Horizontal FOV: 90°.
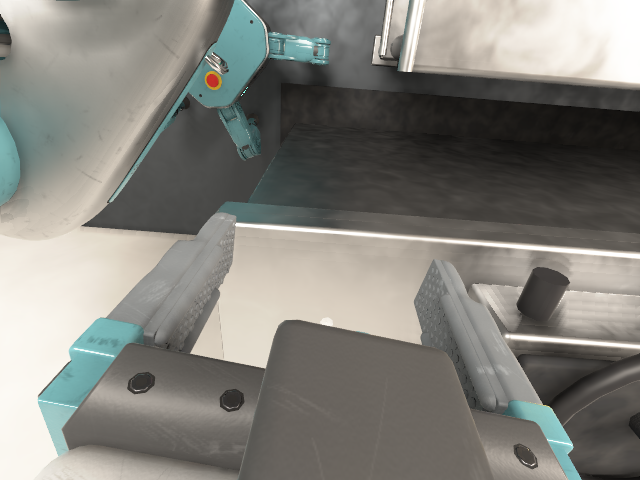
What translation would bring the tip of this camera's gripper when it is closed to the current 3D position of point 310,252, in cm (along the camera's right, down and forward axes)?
(-1.7, 0.6, 25.9)

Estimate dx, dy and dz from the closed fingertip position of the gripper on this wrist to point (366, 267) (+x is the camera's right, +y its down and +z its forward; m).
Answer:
(0.057, 0.026, 0.268)

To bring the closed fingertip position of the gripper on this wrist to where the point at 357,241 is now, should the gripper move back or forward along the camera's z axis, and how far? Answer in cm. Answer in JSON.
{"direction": "forward", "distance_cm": 24.9}

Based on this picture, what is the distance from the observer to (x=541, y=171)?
0.81 meters

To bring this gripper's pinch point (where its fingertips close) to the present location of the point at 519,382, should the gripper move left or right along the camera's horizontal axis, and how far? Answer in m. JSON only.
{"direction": "right", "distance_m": 0.055}

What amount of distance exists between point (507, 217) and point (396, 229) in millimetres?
242

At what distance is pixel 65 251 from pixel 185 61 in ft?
4.29

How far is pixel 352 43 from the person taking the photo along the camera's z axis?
1069 millimetres

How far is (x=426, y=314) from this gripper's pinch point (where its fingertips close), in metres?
0.05

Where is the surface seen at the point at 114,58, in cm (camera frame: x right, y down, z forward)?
(-18.9, -16.7, 29.4)

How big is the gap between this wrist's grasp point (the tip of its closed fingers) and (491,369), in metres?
0.08

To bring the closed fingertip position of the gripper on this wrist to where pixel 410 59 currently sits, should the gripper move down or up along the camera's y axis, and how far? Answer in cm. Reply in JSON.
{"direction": "up", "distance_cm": 19.8}

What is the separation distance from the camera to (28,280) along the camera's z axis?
109.2 cm

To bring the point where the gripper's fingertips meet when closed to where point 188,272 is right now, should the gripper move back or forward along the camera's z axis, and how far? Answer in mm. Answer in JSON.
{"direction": "back", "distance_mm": 50}

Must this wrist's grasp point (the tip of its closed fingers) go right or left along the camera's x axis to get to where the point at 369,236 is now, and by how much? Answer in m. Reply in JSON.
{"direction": "right", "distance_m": 0.058}

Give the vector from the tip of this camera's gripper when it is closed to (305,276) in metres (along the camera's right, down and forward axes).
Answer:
(-0.025, 0.040, 0.278)

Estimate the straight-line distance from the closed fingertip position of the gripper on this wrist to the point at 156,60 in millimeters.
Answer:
277

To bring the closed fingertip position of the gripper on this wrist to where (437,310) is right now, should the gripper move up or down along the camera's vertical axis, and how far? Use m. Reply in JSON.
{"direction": "down", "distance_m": 0.020}

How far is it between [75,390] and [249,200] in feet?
1.51

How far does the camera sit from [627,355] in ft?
1.15
